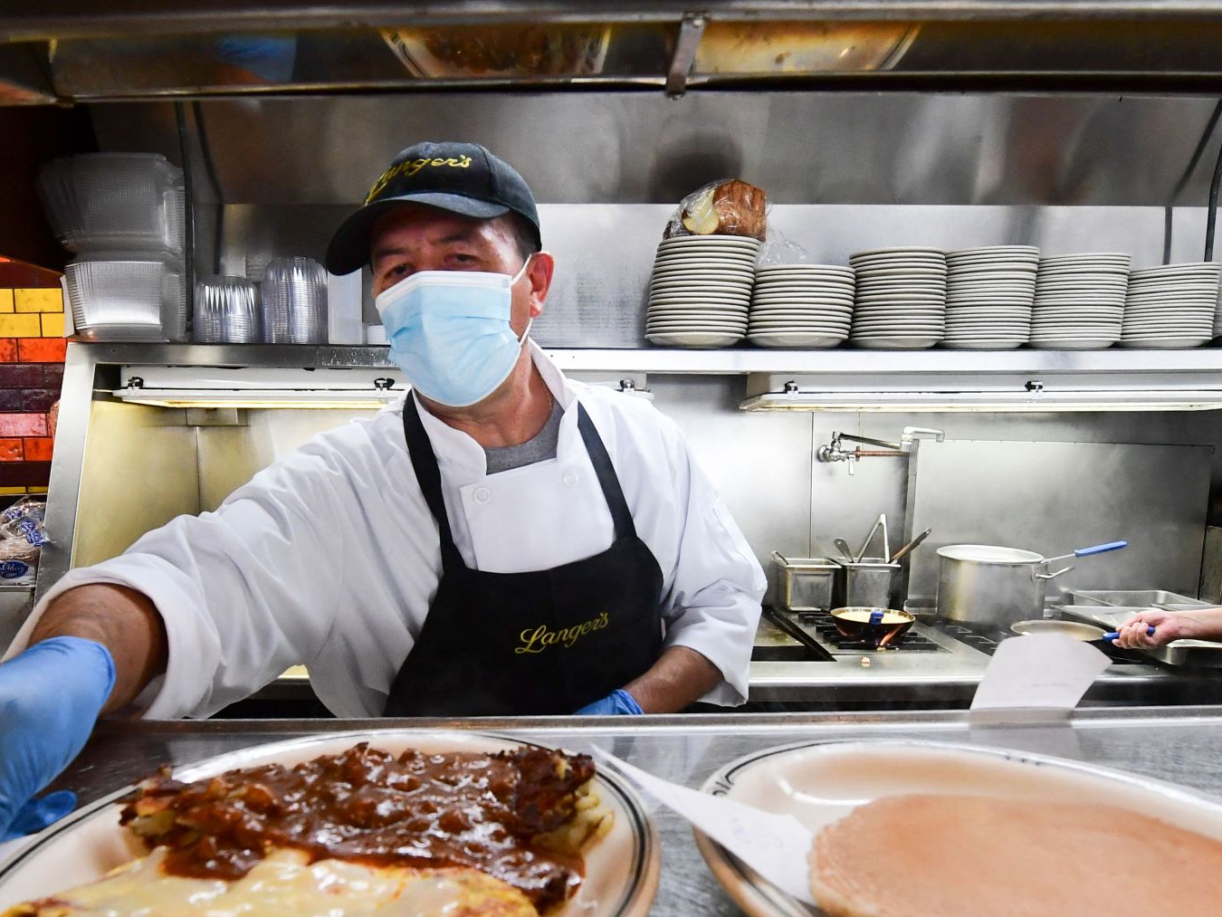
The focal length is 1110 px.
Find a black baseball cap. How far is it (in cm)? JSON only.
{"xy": [434, 188], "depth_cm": 103.5}
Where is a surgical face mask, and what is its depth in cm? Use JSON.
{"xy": [453, 332], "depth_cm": 104.5}
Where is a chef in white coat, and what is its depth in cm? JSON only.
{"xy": [378, 548], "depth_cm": 114.1}
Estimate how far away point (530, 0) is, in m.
0.541
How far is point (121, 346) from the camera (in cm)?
142.6
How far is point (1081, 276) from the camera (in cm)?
150.7
